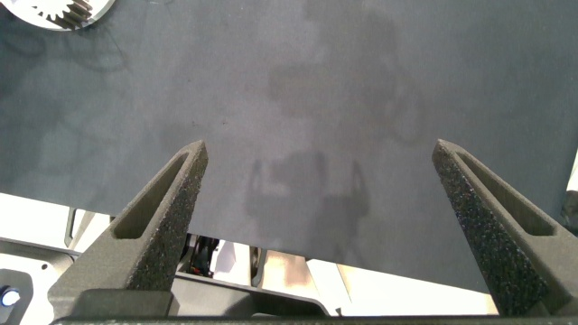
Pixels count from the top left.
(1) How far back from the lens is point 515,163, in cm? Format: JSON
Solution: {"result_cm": 31.4}
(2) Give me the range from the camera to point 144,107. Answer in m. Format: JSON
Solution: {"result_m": 0.314}
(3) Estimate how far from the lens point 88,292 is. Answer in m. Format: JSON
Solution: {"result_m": 0.061}
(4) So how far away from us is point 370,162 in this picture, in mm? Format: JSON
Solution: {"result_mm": 316}
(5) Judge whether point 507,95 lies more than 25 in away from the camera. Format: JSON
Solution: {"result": false}
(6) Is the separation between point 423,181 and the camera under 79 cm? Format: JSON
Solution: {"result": true}
